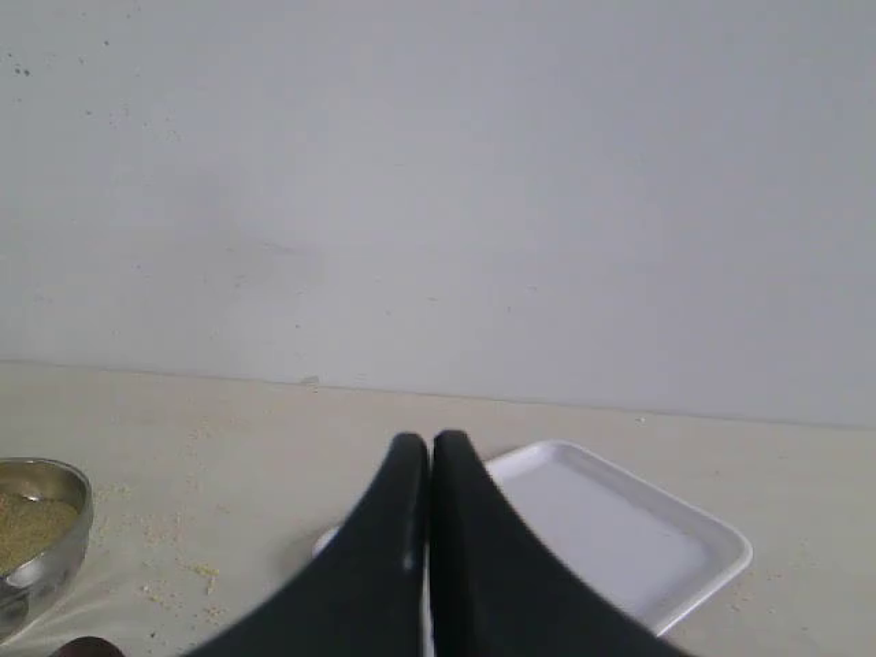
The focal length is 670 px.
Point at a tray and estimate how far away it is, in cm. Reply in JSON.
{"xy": [649, 550], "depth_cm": 48.5}
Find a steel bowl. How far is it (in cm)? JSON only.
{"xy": [32, 587], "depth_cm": 36.7}
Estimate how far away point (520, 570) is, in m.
0.075
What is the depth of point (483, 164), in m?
0.631
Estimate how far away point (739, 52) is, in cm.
57.2
